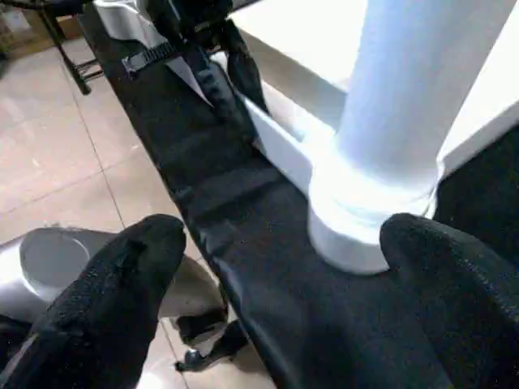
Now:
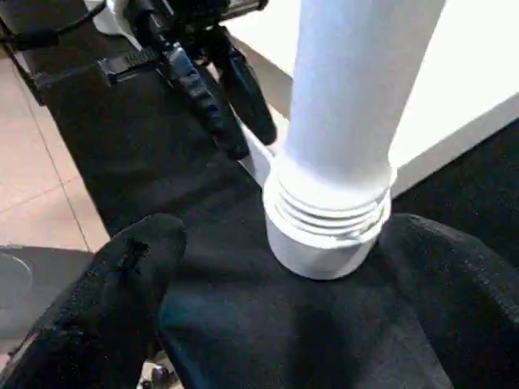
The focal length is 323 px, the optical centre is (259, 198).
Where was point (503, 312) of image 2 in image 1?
on the gripper
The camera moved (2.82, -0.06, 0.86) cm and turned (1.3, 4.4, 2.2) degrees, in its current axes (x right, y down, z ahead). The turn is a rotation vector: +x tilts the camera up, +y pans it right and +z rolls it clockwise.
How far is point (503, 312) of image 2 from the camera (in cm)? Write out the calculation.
Match in image 1: it moves with the camera, so can't triangulate
Depth ~ 6.0 cm
